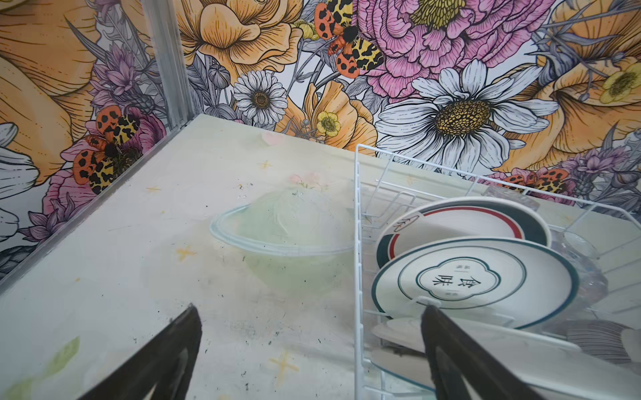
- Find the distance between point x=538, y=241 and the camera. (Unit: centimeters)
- 23.0 centimeters.
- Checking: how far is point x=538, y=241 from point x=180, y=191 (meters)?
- 0.479 meters.
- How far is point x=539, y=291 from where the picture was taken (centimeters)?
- 21.9 centimeters.
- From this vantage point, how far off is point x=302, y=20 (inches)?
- 16.6 inches.
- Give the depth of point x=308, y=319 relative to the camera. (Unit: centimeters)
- 27.8 centimeters.
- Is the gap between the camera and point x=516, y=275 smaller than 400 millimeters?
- Yes.
